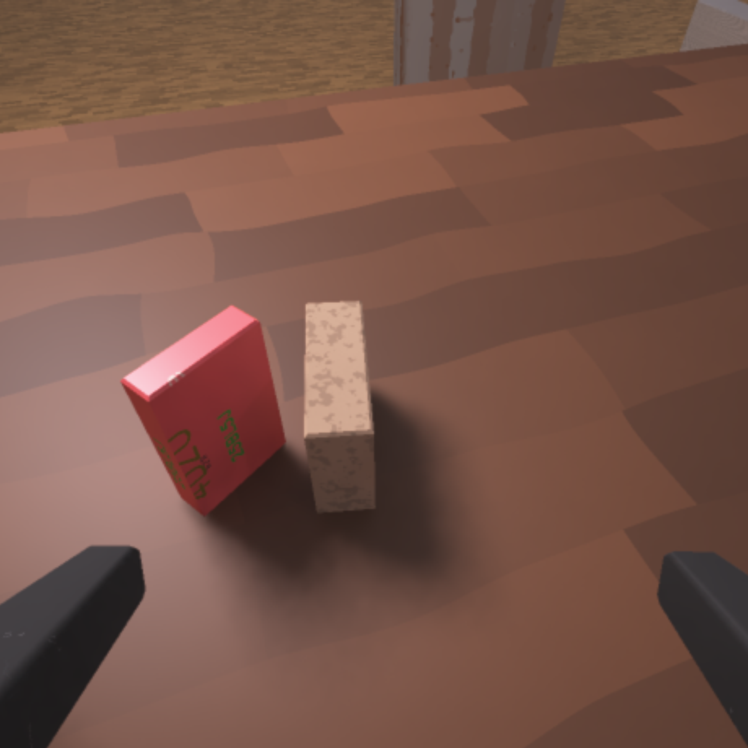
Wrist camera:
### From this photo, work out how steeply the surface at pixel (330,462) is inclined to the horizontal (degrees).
90°

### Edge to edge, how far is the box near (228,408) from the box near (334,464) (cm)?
1.0 centimetres

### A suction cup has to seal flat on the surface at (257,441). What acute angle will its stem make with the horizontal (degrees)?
0°

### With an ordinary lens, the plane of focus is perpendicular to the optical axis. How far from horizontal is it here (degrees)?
43°

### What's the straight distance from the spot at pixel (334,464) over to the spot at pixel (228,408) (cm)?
3.1 centimetres

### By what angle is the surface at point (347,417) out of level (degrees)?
0°

